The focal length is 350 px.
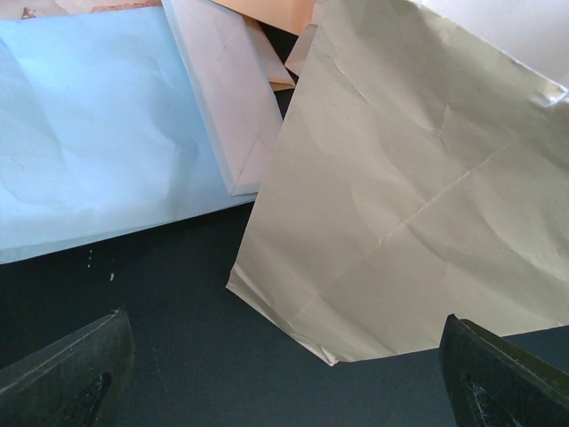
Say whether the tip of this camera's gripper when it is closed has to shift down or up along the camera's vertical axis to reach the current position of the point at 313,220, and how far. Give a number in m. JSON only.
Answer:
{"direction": "up", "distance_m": 0.031}

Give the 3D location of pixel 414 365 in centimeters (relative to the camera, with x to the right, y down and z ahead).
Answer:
(11.4, 13.2, 30.6)

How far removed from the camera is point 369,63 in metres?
0.089

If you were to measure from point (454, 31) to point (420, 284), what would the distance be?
3.85 inches

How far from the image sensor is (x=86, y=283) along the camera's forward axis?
0.889 ft

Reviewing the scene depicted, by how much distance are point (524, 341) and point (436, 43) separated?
380 mm

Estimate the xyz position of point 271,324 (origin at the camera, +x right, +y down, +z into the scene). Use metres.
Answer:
(-0.012, 0.091, 0.292)

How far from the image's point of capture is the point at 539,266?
0.320ft

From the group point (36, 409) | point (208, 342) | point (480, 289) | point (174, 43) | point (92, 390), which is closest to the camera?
point (36, 409)

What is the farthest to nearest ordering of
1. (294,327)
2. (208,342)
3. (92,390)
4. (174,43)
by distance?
(174,43) → (208,342) → (294,327) → (92,390)

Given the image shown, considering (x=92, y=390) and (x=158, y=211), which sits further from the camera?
(x=158, y=211)

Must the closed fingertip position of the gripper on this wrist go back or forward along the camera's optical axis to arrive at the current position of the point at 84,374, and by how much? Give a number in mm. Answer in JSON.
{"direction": "back", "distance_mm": 22}

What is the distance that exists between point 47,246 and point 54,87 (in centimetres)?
13.4

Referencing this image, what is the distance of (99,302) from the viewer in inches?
10.52

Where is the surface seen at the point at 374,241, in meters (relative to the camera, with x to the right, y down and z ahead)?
(0.036, 0.010, 0.139)

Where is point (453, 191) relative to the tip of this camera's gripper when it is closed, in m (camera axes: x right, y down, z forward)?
(0.049, -0.040, 0.006)

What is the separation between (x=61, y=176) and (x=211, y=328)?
161 millimetres

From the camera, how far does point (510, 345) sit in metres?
0.073

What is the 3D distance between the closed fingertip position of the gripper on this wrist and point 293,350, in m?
0.207

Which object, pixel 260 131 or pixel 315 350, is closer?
pixel 315 350

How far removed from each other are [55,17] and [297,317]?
32.8cm

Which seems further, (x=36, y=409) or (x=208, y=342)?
(x=208, y=342)

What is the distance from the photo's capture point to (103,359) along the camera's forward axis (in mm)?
81

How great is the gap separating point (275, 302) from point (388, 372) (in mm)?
137

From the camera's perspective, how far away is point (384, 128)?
101 mm

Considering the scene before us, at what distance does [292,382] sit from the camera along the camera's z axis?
27.5 centimetres

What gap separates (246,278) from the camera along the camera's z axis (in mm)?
246
